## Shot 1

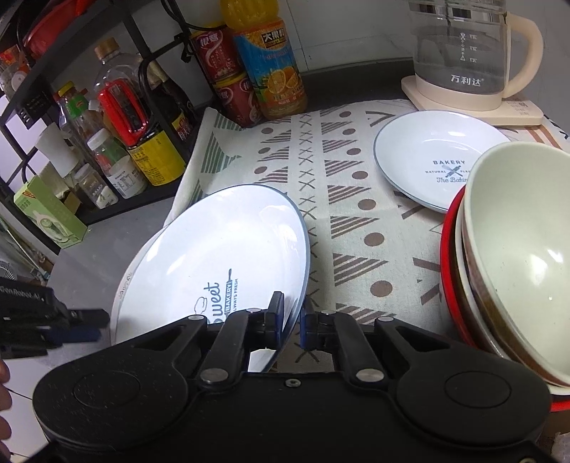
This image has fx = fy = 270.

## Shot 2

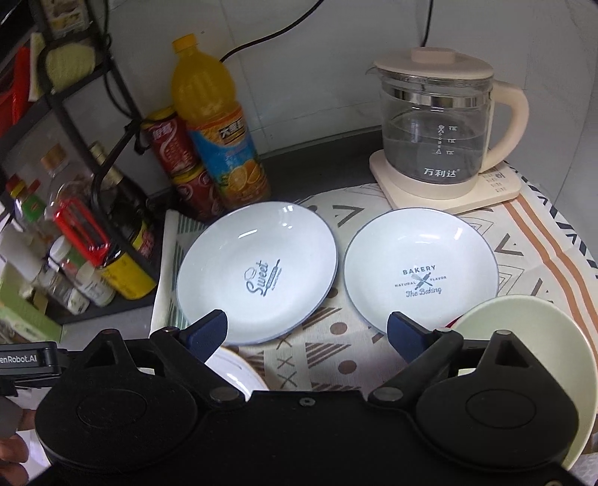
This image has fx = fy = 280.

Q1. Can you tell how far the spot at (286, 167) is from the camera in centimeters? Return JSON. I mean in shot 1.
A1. {"estimate_cm": 33.2}

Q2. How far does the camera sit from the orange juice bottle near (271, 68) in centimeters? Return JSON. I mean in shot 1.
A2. {"estimate_cm": 34.0}

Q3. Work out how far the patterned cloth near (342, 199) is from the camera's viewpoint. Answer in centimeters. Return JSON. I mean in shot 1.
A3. {"estimate_cm": 27.5}

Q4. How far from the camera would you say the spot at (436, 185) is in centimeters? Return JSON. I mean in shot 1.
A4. {"estimate_cm": 24.8}

